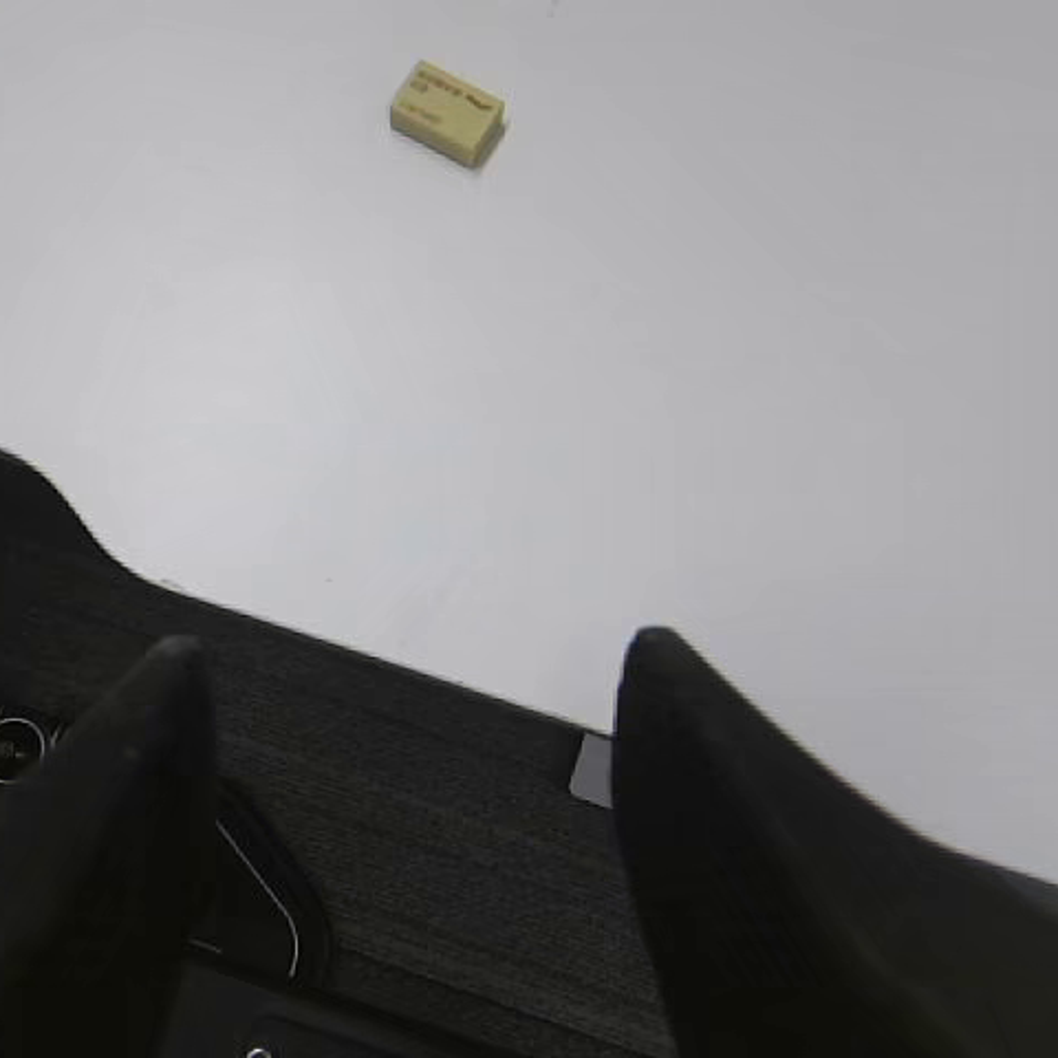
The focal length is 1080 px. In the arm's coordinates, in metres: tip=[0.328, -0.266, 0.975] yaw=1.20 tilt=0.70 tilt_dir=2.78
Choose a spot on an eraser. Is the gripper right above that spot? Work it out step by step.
Eraser: pixel (444, 111)
Going straight down, the gripper lands at: (420, 777)
Gap right in the picture ≈ 0.010 m
Gap up in the picture ≈ 0.201 m
Picture right, in the arm's axes = (cos(yaw), sin(yaw)) = (cos(1.20), sin(1.20)) = (0.362, 0.932)
Picture up, in the arm's axes = (-sin(yaw), cos(yaw)) = (-0.932, 0.362)
Move = gap right · picture right + gap up · picture up = 0.010 · (0.362, 0.932) + 0.201 · (-0.932, 0.362) = (-0.184, 0.082) m
Goal = tip + move = (0.328, -0.266) + (-0.184, 0.082) = (0.144, -0.184) m
Length of the move = √((-0.184)² + 0.082²) = 0.201 m
Lined up (within 0.02 m)? 0.201 ≥ 0.02, so no
